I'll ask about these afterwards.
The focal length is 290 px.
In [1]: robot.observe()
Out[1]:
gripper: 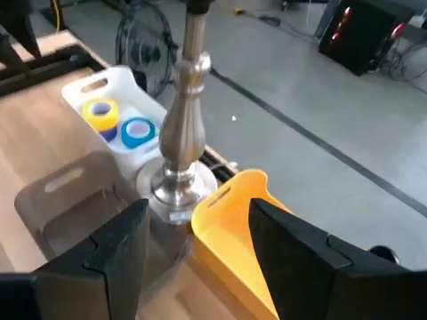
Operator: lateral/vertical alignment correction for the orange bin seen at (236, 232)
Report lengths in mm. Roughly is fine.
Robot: Move the gripper 78 mm to the right and 195 mm down.
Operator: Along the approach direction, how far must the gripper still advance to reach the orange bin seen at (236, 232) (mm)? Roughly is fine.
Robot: 267 mm or so.
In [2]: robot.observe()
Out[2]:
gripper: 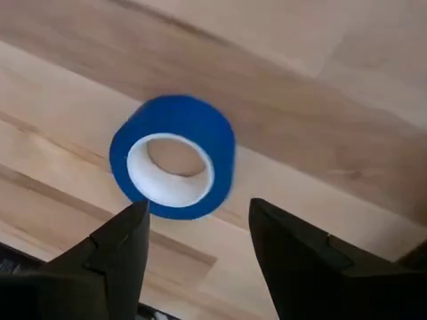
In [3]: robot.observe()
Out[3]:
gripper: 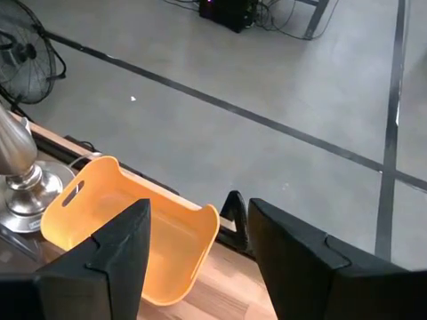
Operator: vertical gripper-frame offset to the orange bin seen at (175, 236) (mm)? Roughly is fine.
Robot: Roughly 204 mm down.
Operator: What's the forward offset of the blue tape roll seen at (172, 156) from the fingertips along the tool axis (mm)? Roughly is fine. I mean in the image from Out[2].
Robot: Roughly 63 mm.
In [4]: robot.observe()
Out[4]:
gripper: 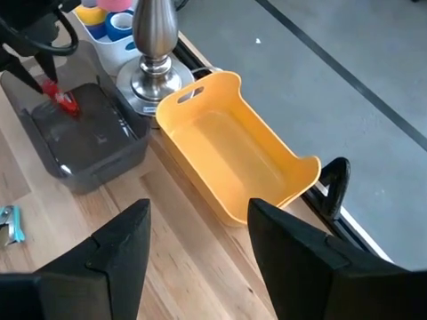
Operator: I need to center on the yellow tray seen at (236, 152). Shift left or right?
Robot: It's right for the yellow tray seen at (236, 152).
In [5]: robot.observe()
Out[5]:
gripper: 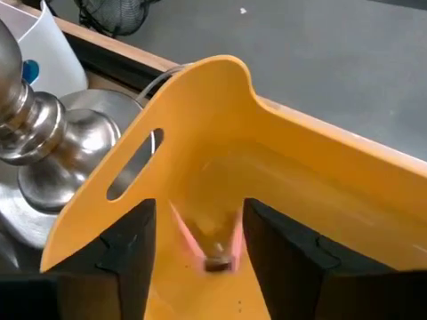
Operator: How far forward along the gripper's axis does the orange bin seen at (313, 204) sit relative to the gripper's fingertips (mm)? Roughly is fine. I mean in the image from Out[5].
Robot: The orange bin seen at (313, 204) is 58 mm ahead.
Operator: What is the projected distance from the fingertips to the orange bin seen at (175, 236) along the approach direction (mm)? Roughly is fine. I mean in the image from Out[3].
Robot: Roughly 269 mm ahead of the tips.
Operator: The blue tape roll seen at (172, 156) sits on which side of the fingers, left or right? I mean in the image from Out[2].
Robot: The answer is left.
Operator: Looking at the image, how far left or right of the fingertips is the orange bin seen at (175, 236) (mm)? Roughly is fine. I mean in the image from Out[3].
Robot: Best guess: 13 mm to the left.
